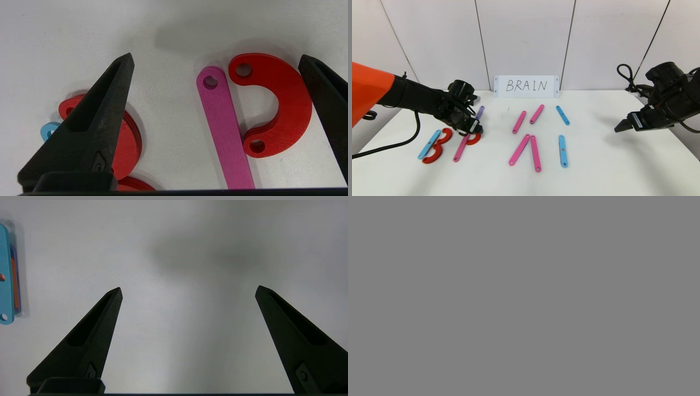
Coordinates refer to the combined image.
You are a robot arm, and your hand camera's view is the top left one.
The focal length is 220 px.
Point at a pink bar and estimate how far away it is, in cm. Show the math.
Position in the image: (222, 121)
Endpoints: (210, 133), (238, 125)
Size in the image = sqrt((238 - 210)**2 + (133 - 125)**2) = 29 px
Real size ~ 1.9 cm
Depth = focal length * real size / size in the image = 220 * 1.9 / 29 = 14.4 cm
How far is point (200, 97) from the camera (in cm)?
14.0
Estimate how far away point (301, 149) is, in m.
0.14
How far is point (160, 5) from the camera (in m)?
0.13
